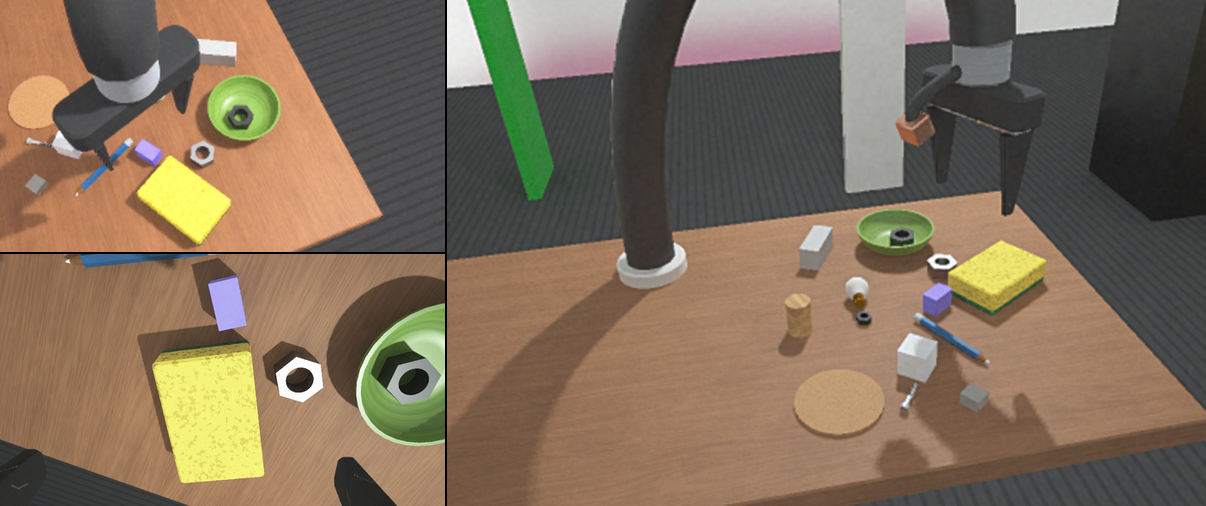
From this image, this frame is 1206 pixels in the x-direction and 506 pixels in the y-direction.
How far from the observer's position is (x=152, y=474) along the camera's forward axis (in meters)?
0.283

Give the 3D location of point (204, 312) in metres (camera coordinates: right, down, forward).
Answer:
(-0.013, -0.050, 0.222)

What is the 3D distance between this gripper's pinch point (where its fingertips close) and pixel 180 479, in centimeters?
15.4

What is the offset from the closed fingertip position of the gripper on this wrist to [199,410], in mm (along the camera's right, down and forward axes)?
(-6, -8, 116)

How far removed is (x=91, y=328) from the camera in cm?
23.0

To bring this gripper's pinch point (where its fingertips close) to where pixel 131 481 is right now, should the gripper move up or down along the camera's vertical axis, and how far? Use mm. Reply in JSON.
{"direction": "down", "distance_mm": 68}

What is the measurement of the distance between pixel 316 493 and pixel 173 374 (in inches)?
7.16

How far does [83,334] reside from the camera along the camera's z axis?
233 millimetres

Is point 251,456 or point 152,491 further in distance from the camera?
point 152,491

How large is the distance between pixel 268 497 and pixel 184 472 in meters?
0.097

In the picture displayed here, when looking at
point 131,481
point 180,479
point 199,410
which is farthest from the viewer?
point 131,481

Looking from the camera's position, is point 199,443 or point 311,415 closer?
point 199,443

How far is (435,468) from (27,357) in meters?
0.361

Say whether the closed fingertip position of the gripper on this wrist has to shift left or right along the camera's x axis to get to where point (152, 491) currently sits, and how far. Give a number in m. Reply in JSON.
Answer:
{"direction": "left", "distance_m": 0.057}

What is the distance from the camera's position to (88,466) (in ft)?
0.928

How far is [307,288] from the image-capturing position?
0.213m

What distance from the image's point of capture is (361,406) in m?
0.215

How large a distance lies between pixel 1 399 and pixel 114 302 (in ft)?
0.453

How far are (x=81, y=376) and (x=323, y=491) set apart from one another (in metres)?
0.239

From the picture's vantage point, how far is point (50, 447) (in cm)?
27.6

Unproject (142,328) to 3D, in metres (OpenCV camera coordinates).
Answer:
(-0.061, -0.039, 0.229)

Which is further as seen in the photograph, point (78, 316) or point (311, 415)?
point (311, 415)

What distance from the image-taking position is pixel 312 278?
21.0 cm

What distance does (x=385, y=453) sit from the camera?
0.264 metres

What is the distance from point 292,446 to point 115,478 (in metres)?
0.169

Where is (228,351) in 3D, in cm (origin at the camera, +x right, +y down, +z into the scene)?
(0.4, -1.9, 20.7)

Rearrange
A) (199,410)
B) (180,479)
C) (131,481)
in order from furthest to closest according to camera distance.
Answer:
1. (131,481)
2. (180,479)
3. (199,410)
